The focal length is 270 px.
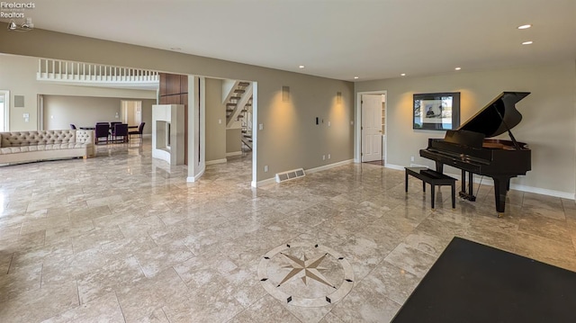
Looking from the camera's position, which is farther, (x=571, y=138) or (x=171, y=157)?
(x=171, y=157)

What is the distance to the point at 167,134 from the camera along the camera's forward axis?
8750 millimetres

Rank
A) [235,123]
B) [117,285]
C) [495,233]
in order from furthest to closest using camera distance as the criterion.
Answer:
[235,123] > [495,233] > [117,285]

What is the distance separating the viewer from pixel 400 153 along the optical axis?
24.0ft

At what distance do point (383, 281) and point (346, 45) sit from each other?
311 cm

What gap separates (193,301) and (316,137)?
547cm

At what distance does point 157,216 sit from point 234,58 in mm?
2906

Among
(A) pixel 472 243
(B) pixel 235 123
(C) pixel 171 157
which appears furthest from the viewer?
(B) pixel 235 123

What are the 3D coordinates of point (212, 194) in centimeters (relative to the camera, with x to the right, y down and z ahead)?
(-140, 62, 507)

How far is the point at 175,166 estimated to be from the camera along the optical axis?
7527mm

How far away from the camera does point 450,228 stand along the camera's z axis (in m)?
3.54

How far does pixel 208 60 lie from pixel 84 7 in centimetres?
221

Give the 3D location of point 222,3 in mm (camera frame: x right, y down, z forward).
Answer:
(-597, -1448, 2490)

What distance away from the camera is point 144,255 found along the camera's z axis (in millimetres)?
2846

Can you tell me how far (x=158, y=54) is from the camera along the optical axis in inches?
163

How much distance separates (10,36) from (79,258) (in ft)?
8.47

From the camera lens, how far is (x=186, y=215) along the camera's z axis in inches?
157

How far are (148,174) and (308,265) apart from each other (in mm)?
5344

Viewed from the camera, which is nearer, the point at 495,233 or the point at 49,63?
the point at 495,233

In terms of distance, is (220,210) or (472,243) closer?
(472,243)

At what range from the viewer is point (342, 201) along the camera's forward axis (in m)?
4.64

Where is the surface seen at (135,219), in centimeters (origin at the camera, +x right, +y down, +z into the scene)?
(-212, 81, 379)

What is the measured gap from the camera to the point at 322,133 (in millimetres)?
7266
